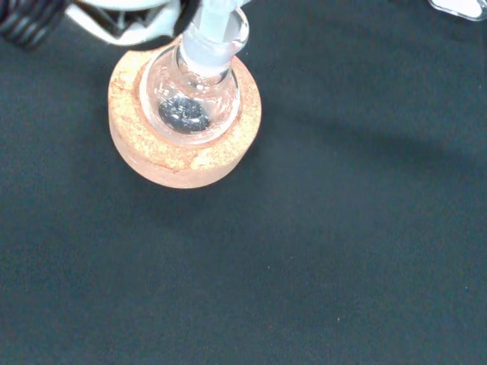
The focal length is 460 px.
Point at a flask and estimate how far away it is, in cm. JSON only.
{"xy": [191, 103], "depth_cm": 22.5}
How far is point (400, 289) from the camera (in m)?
0.272
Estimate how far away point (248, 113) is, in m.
0.247
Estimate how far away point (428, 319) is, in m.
0.271
